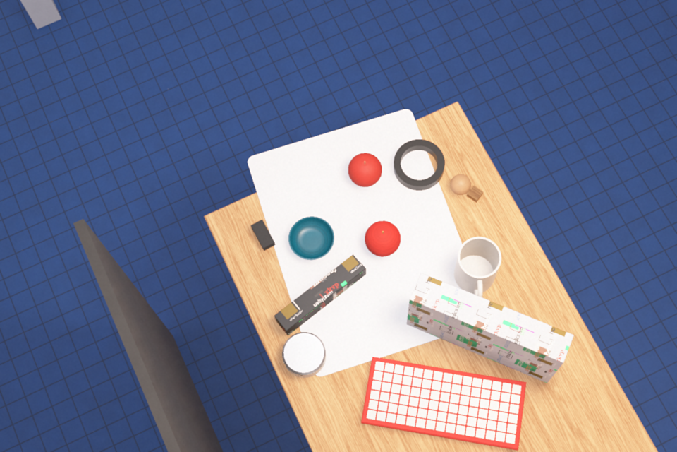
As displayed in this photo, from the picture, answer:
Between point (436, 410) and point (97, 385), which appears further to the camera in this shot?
point (97, 385)

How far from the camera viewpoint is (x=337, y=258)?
2.146 metres

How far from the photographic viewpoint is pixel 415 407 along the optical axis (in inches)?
79.72

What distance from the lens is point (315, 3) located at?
10.427 feet

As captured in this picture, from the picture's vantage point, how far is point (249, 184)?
299.1 cm

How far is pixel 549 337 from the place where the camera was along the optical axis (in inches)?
74.32

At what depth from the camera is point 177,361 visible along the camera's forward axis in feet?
8.569

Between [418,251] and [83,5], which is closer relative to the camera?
[418,251]

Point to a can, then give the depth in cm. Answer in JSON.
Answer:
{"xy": [304, 354], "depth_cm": 204.7}

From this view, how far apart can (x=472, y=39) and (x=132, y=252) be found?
1164 mm

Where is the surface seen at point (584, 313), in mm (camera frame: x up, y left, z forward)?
(-233, -659, 2838)

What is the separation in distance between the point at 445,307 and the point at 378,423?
0.915 ft

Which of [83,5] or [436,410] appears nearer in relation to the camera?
[436,410]

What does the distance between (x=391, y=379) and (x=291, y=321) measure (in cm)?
22.4

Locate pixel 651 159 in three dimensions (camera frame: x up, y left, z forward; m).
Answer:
(0.187, -0.881, 2.978)

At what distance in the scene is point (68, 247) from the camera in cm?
294.6

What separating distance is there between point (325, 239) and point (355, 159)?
6.77 inches

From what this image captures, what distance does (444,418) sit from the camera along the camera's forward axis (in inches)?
79.39
